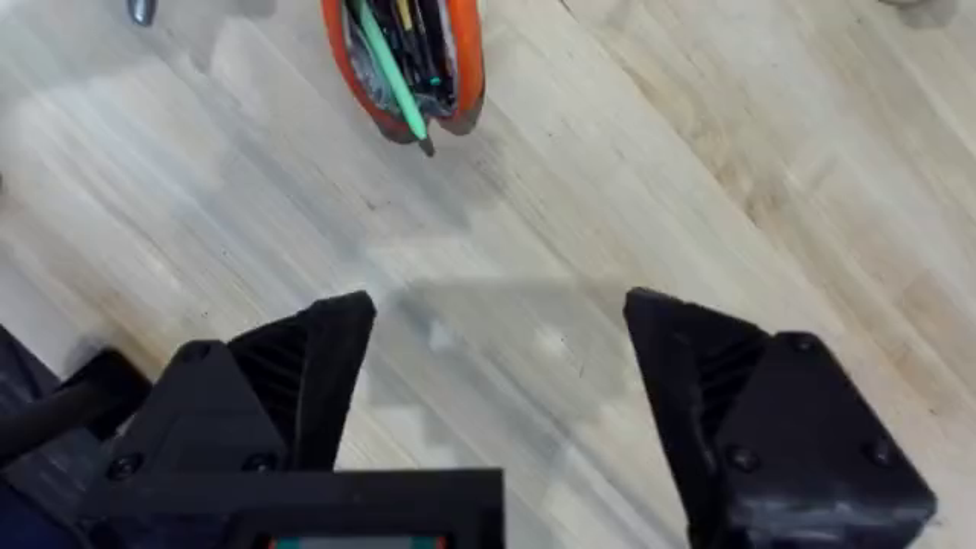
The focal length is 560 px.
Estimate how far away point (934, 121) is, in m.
0.46
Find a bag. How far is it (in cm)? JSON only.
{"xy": [456, 61], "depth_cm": 33.4}
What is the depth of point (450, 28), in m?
0.33
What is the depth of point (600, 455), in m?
0.43
